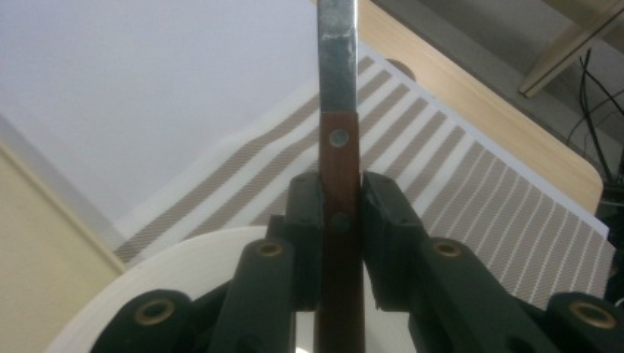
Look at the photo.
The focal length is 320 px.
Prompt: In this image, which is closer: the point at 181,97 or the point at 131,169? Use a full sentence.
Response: Looking at the point at 181,97 and the point at 131,169, what sits nearer the lens is the point at 131,169.

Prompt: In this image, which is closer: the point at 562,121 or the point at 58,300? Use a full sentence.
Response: Looking at the point at 562,121 and the point at 58,300, what sits nearer the lens is the point at 58,300.

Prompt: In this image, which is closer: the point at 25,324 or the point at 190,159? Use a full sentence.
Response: Looking at the point at 25,324 and the point at 190,159, what sits nearer the lens is the point at 25,324.

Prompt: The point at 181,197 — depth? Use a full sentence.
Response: The point at 181,197 appears at a camera distance of 22.7 cm.

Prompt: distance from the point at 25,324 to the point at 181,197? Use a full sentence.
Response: From the point at 25,324 to the point at 181,197 it is 10.6 cm.

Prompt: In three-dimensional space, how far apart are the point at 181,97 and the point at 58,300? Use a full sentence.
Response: In the real scene, the point at 181,97 and the point at 58,300 are separated by 16.5 cm, point to point.

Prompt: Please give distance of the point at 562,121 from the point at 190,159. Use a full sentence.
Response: Measured point to point, the point at 562,121 and the point at 190,159 are 178.9 cm apart.

